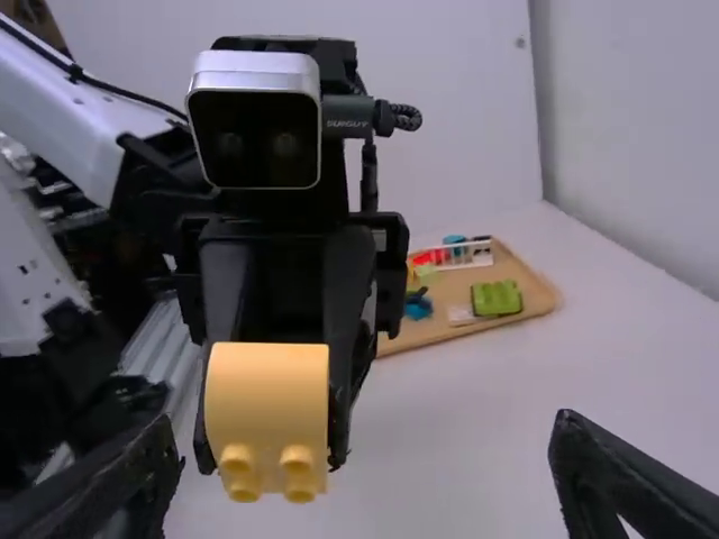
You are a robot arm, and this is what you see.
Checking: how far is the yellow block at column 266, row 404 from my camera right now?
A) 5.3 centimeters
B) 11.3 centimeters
B) 11.3 centimeters
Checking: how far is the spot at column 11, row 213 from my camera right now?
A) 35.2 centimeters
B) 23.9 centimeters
A) 35.2 centimeters
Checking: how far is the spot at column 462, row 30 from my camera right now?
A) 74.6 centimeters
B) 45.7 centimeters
A) 74.6 centimeters
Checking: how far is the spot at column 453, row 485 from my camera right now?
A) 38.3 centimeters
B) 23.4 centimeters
A) 38.3 centimeters
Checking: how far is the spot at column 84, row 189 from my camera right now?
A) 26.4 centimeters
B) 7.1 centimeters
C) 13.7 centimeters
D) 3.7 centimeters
A) 26.4 centimeters
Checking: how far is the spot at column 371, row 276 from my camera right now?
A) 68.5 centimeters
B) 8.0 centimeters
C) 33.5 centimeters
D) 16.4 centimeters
D) 16.4 centimeters
